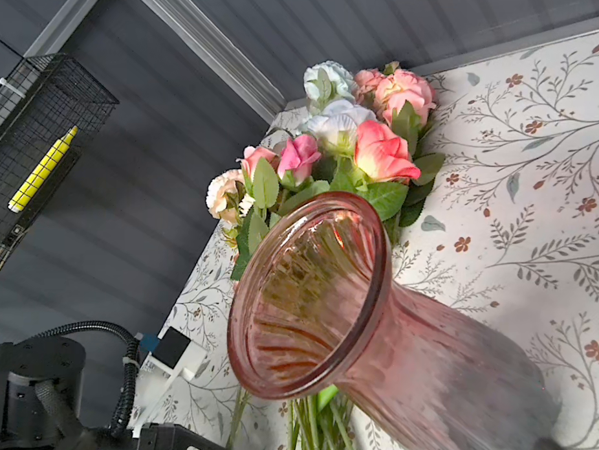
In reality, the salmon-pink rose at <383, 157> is 5.5 cm wide.
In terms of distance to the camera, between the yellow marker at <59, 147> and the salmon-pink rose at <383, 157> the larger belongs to the yellow marker.
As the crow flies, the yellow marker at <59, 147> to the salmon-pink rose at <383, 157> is 40.8 cm.
